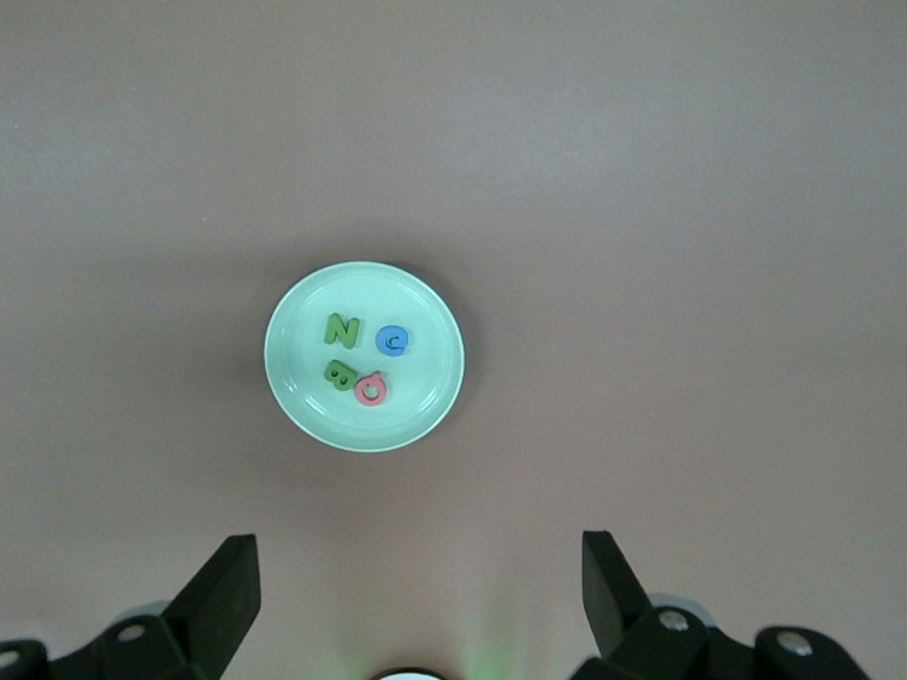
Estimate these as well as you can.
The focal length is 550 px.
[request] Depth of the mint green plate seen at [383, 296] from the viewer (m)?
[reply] 0.549
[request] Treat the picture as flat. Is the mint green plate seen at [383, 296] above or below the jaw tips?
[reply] above
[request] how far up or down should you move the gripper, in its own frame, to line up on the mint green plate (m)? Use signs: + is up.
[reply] 0.060
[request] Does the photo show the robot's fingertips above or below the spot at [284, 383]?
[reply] below
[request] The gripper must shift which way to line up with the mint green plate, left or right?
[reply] left
